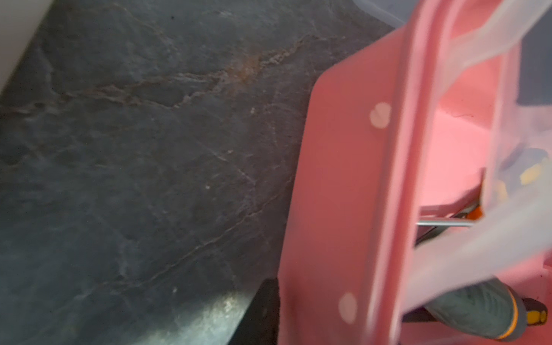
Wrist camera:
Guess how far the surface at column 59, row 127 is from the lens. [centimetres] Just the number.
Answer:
9.0
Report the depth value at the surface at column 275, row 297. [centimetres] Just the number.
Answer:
9.0
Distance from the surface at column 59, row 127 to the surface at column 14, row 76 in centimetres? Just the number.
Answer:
1.7
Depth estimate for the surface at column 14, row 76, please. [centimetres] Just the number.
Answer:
8.4
